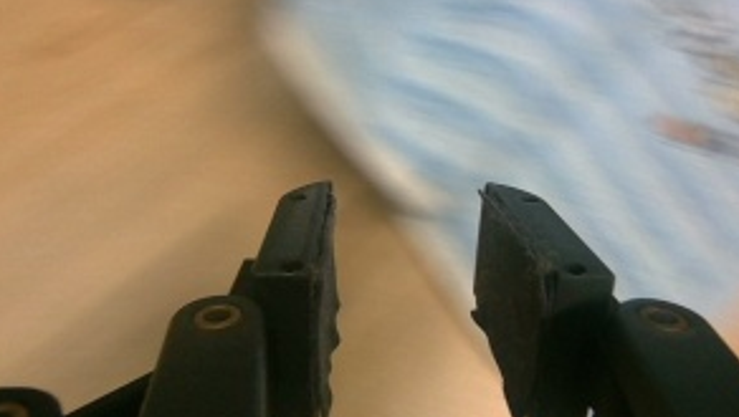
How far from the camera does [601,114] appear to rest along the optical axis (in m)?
0.189

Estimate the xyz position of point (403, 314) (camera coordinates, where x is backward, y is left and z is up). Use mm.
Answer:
(-166, -10, -32)

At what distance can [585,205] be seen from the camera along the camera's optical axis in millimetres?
180

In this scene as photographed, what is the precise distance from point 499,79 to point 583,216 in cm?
5.3

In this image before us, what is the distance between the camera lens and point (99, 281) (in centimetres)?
15.9

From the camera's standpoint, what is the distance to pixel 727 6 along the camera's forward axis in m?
0.207

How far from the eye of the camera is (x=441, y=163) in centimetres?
17.8

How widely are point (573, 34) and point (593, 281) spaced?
0.146m

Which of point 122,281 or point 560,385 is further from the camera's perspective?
point 122,281

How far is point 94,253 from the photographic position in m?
0.161

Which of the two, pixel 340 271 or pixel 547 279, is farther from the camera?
pixel 340 271

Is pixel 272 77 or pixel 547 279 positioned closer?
pixel 547 279

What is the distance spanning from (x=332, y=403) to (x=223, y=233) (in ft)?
0.197

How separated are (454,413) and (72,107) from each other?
0.496ft

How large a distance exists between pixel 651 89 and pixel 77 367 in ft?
0.672

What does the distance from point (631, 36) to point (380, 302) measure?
131 mm

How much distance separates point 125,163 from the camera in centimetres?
16.9

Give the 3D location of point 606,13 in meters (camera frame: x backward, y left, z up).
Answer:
(-0.199, -0.085, 0.070)

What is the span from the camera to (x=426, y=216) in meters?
0.174

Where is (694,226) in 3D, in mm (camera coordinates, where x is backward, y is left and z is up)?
(-182, -107, -6)

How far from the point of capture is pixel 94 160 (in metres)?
0.168
